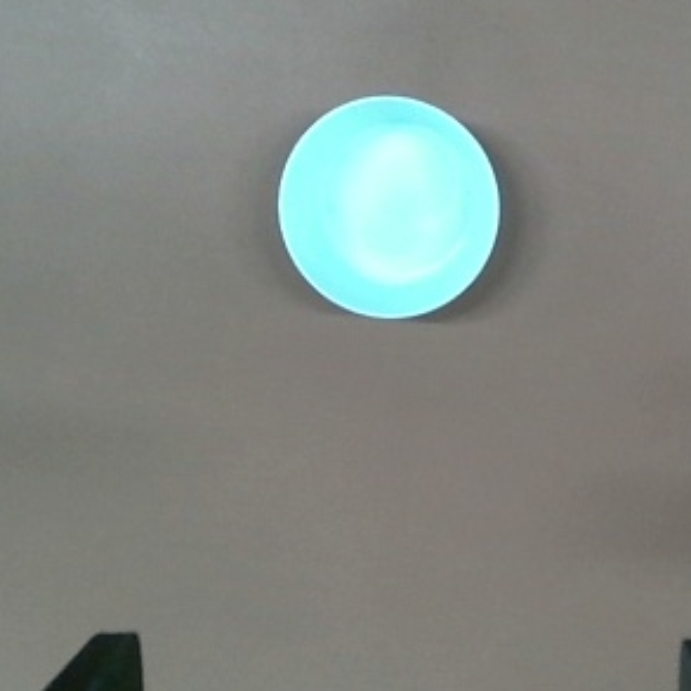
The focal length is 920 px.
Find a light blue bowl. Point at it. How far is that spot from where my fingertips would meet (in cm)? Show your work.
Where the fingertips would meet: at (419, 659), depth ≈ 16.4 cm
Light blue bowl: at (387, 182), depth ≈ 52.8 cm
Forward = object depth - fingertip depth = 52.8 - 16.4 = 36.4 cm
Right of the fingertips ≈ -4.2 cm
Down from the fingertips ≈ -14.3 cm
Straight-line distance = √(forward² + right² + down²) = √(36.4² + (-4.2)² + (-14.3)²) = 39.3 cm
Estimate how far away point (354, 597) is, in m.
0.58
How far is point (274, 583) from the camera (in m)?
0.58
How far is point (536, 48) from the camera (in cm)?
51.6
